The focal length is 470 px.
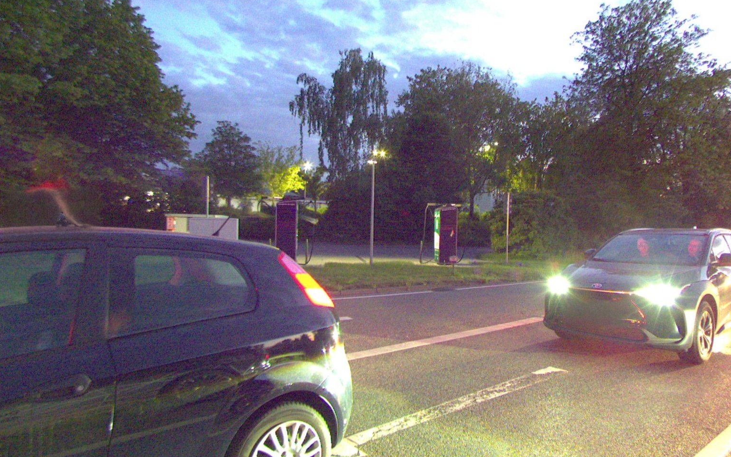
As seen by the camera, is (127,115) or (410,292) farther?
(127,115)

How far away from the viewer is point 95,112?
20572 millimetres

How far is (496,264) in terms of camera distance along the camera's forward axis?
18172mm

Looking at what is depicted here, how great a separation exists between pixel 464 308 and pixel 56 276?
803cm

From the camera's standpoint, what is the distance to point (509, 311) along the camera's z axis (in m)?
8.91

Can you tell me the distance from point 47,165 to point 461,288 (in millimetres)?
18854

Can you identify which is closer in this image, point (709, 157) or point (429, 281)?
point (429, 281)

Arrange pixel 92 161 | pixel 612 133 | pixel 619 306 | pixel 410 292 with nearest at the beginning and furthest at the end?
pixel 619 306, pixel 410 292, pixel 92 161, pixel 612 133

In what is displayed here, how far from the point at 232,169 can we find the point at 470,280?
35715 millimetres

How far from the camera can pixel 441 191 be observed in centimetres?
3746

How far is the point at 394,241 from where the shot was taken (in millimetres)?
35597

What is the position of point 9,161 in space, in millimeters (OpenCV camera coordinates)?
(-13117, -2372, 17976)

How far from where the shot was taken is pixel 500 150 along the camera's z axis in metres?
43.5

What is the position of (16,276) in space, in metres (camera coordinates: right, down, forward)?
(-1.45, 0.19, 2.02)

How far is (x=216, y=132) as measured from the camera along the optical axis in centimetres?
4706

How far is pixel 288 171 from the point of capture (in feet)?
239

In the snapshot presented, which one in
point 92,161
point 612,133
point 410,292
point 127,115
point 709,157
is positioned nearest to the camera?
point 410,292

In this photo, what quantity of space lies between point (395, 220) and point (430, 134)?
26.2 feet

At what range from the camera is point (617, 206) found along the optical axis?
26.8 m

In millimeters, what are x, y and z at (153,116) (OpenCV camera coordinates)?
(-8968, -4539, 20432)

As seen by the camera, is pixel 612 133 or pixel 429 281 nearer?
pixel 429 281

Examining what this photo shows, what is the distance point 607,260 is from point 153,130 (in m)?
18.6

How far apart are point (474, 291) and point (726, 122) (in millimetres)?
34309
